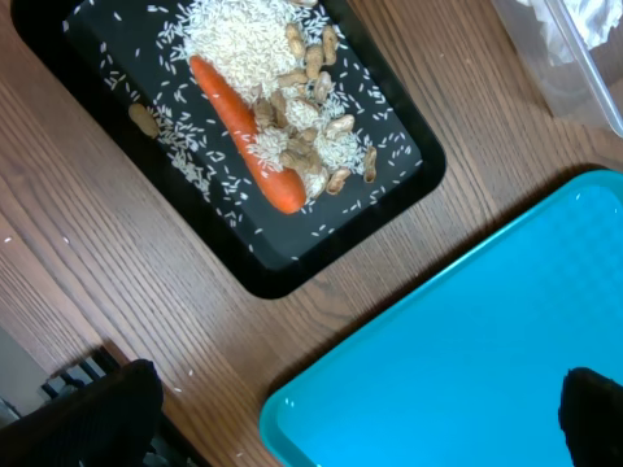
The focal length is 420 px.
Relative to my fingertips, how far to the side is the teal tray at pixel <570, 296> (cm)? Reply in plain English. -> Compared with the fingertips, the teal tray at pixel <570, 296> sits off to the side by 19.8cm right.
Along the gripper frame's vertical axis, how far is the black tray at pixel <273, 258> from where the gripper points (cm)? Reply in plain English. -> The gripper's vertical error to the black tray at pixel <273, 258>, expressed in its own frame, is 10.7cm down.
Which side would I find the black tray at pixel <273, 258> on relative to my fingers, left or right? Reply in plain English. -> Measured against the claw, the black tray at pixel <273, 258> lies left.
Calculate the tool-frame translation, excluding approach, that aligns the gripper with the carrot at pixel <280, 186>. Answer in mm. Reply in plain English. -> To center the carrot at pixel <280, 186> on the tool axis, the gripper moves 62mm left and 37mm down.
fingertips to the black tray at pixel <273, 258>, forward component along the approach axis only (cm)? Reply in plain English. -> The approach-axis offset between the TCP and the black tray at pixel <273, 258> is 24.8cm.
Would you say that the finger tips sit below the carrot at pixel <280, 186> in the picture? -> Yes.
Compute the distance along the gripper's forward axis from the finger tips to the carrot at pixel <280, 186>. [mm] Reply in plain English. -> The carrot at pixel <280, 186> lies ahead of the gripper tips, along the gripper axis, by 236mm.
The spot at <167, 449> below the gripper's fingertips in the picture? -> Yes.
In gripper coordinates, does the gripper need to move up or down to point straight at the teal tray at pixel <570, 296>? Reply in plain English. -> In the gripper frame, the vertical direction toward the teal tray at pixel <570, 296> is down.
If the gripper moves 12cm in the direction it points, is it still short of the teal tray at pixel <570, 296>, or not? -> Yes.
